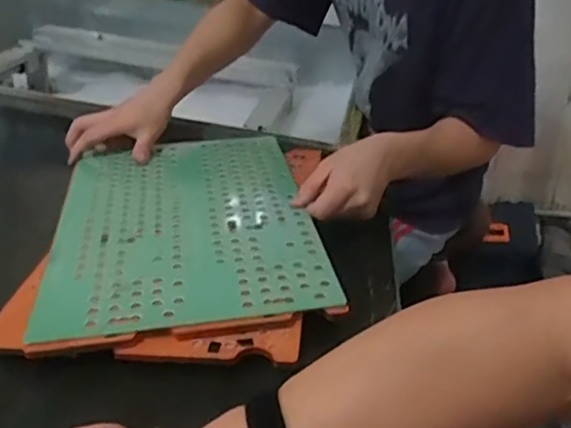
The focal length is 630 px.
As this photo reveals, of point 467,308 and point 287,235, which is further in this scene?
point 287,235

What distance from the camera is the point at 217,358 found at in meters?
0.531

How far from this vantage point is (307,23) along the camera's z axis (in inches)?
42.81

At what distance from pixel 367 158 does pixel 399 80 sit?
280mm

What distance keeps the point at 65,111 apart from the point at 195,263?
446 millimetres

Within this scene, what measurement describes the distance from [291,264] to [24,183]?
2.430ft

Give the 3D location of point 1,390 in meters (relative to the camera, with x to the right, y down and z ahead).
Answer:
(-0.241, 0.150, 0.544)

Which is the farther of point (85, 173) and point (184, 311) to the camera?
point (85, 173)

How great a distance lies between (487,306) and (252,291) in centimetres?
30.1

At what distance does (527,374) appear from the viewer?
0.308 metres

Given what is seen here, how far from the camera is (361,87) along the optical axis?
104.4 cm

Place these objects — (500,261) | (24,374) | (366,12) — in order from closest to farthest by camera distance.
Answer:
(24,374) < (366,12) < (500,261)

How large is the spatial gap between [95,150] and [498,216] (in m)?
1.138

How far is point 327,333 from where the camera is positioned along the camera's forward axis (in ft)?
1.827

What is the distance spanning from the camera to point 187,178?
80.4 cm

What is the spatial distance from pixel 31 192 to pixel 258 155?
21.49 inches

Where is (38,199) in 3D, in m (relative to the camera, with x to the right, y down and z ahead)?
(-0.462, -0.026, 1.194)

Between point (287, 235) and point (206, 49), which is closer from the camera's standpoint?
point (287, 235)

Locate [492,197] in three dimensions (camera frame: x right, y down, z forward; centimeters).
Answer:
(61.1, -4.9, 185.5)

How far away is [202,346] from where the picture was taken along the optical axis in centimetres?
54.2

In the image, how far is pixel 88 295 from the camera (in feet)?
1.921

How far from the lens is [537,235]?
1712mm

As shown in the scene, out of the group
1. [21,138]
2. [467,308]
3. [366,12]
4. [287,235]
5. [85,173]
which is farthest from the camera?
[21,138]
